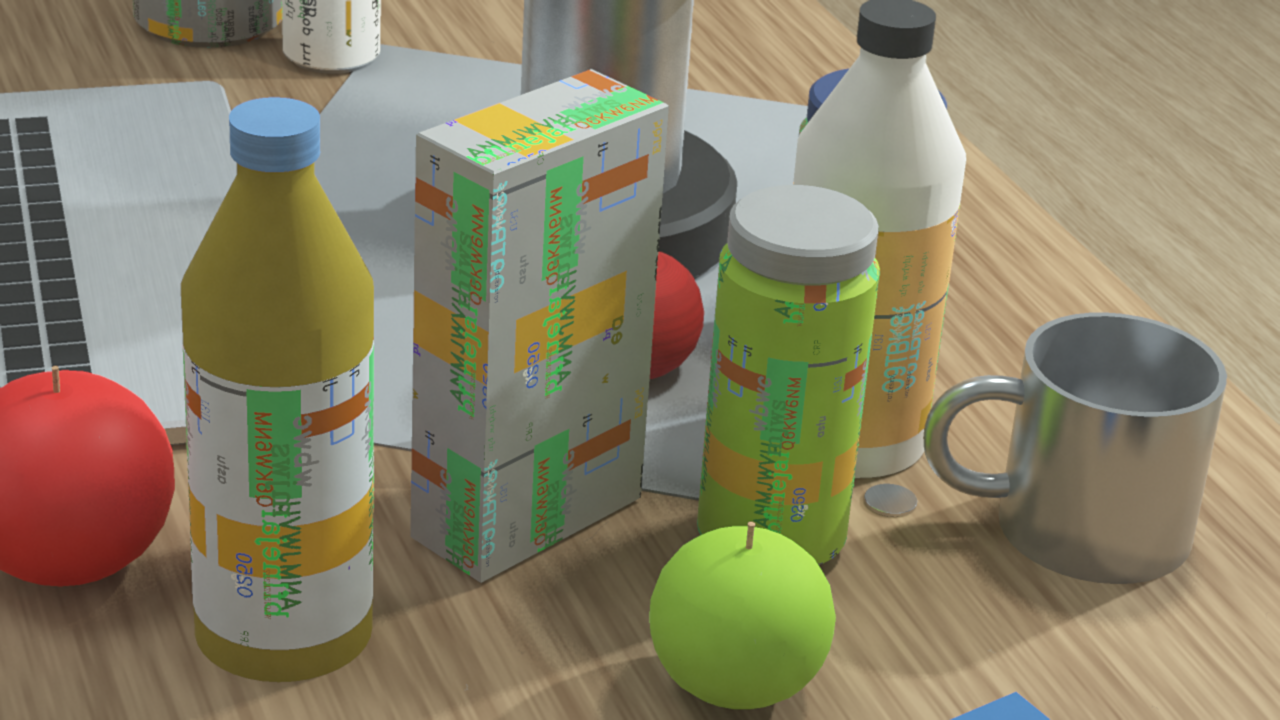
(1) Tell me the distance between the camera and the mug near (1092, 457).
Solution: 968 millimeters
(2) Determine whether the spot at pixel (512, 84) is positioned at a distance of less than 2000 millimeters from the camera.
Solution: Yes
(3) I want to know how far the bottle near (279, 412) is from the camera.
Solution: 852 millimeters
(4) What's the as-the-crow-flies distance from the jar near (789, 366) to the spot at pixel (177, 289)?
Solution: 331 millimeters
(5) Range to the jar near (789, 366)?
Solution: 929 millimeters
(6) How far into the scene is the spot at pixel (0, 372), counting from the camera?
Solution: 1057 millimeters
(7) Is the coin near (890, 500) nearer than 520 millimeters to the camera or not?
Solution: No
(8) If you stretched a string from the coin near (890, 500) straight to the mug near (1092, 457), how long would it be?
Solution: 99 millimeters
